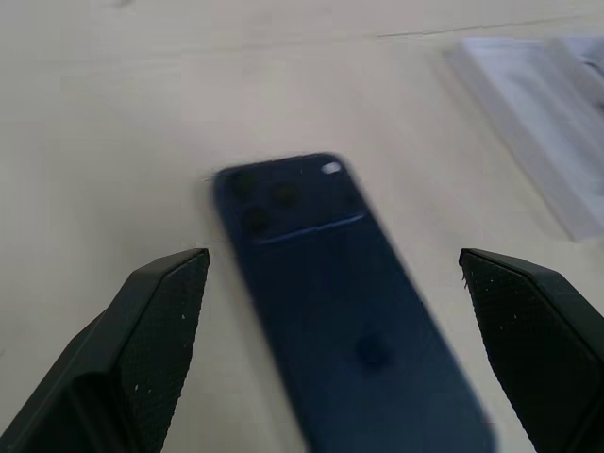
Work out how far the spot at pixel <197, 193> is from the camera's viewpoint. About 17.6 cm
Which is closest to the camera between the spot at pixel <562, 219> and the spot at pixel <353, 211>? The spot at pixel <353, 211>
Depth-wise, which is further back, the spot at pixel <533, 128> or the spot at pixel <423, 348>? The spot at pixel <533, 128>
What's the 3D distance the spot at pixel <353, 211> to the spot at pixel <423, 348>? About 7.2 cm
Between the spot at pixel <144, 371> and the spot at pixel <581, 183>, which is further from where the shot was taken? The spot at pixel <581, 183>
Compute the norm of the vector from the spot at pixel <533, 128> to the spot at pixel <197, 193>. About 25.5 cm
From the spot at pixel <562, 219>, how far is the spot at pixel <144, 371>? About 27.3 cm
